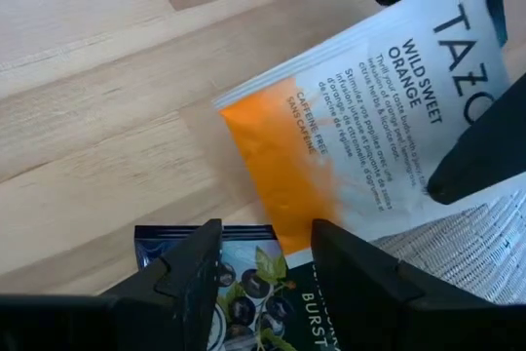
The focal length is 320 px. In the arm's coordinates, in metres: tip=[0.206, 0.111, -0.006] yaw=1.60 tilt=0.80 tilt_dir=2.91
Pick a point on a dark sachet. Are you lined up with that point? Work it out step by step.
Dark sachet: at (250, 293)
Spot straight below the gripper: (252, 237)
Offset right in the image: about -0.001 m
Offset up in the image: about -0.019 m
Image right, in the arm's axes = (cos(yaw), sin(yaw)) = (cos(1.60), sin(1.60)) = (-0.029, 1.000)
Image up, in the arm's axes = (-sin(yaw), cos(yaw)) = (-1.000, -0.029)
Move = offset right * image right + offset up * image up = -0.001 * (-0.029, 1.000) + (-0.019) * (-1.000, -0.029) = (0.019, 0.000) m
Goal = tip + move = (0.206, 0.111) + (0.019, 0.000) = (0.225, 0.111) m
Length of the move = sqrt(0.019^2 + 0.000^2) = 0.019 m
Lined up (within 0.02 m)? 0.019 < 0.02, so yes
